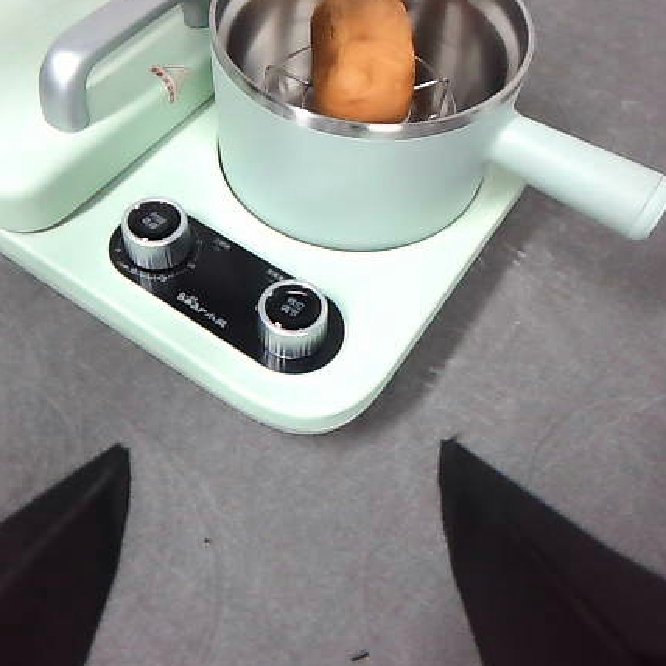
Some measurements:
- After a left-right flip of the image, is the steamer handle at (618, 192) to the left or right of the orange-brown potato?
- left
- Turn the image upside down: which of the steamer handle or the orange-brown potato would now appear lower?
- the orange-brown potato
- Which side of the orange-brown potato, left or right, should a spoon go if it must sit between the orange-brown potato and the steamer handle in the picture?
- right
